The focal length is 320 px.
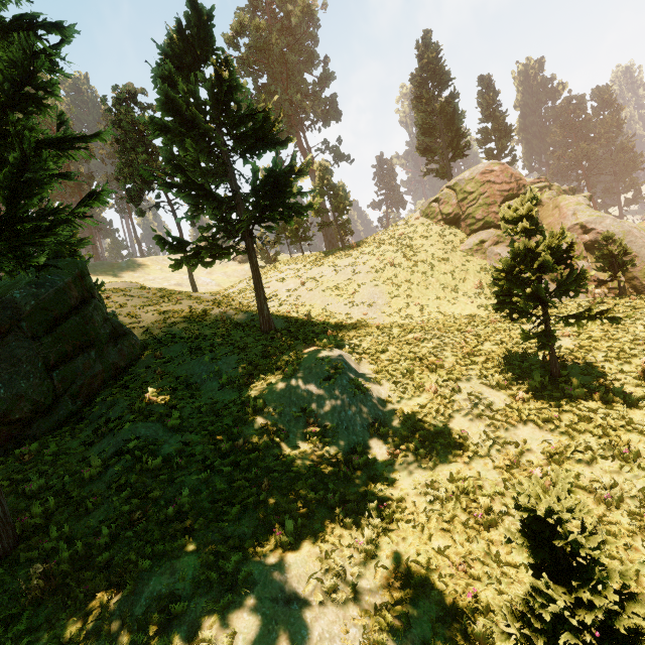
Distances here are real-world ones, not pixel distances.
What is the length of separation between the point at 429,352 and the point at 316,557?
9.20m

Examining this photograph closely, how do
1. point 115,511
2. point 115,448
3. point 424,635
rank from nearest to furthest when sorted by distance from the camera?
point 424,635 < point 115,511 < point 115,448

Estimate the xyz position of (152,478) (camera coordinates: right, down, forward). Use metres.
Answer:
(-4.48, 4.11, 8.51)

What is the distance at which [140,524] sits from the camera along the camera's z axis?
704 centimetres

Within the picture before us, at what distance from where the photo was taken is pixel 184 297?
25562 mm

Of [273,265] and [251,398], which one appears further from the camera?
[273,265]

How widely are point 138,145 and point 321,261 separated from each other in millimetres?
23042

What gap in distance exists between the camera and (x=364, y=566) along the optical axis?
645 cm

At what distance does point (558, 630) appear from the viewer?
399 centimetres

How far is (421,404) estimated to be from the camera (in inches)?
431

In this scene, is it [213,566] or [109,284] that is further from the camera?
[109,284]

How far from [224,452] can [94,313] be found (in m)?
9.12

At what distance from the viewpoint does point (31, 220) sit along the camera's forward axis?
692cm

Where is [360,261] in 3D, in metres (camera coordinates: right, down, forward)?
(3.22, -5.19, 27.44)

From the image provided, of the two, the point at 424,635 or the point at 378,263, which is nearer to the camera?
the point at 424,635

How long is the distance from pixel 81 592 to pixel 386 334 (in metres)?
13.7

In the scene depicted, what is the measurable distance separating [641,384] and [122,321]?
24.8 meters

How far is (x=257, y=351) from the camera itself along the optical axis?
1534 cm

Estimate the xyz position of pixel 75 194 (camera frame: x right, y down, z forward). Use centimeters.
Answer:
(-4958, -2575, 6462)

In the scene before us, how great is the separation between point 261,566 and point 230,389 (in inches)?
283

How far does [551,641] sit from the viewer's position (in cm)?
400

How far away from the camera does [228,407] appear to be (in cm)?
1153

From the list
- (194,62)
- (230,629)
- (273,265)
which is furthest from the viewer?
(273,265)
